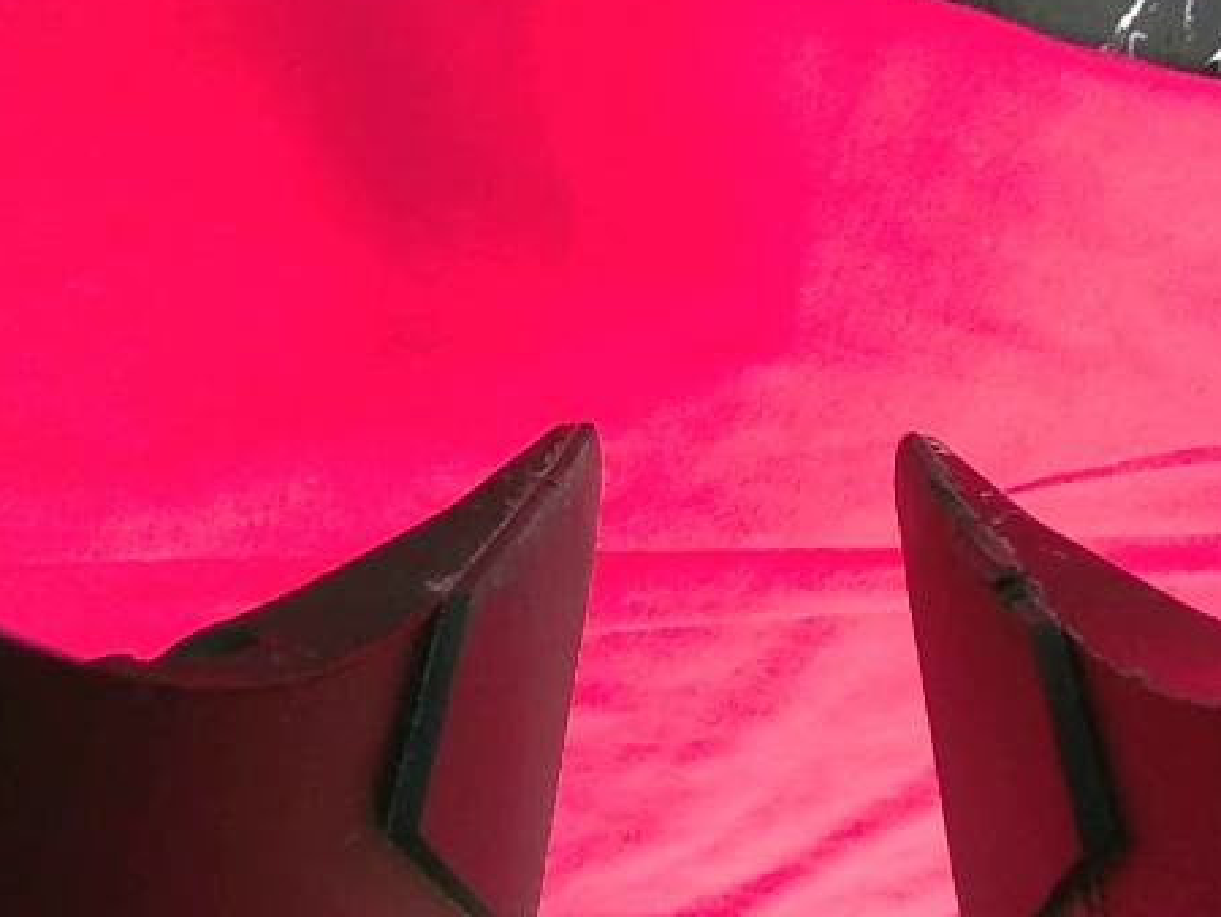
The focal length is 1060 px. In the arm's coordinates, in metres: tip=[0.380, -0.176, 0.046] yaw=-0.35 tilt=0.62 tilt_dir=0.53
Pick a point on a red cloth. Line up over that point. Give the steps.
Red cloth: pixel (326, 172)
Spot straight below the gripper: (673, 368)
Error right in the image ≈ -0.049 m
Error up in the image ≈ 0.038 m
Image right, in the arm's axes = (cos(yaw), sin(yaw)) = (cos(-0.35), sin(-0.35)) = (0.939, -0.343)
Image up, in the arm's axes = (-sin(yaw), cos(yaw)) = (0.343, 0.939)
Move = error right * image right + error up * image up = -0.049 * (0.939, -0.343) + 0.038 * (0.343, 0.939) = (-0.033, 0.052) m
New position = tip + move = (0.380, -0.176) + (-0.033, 0.052) = (0.347, -0.124) m
Length of the move = sqrt((-0.033)^2 + 0.052^2) = 0.062 m
Lined up to begin with (within 0.02 m)? 0.062 >= 0.02, so no
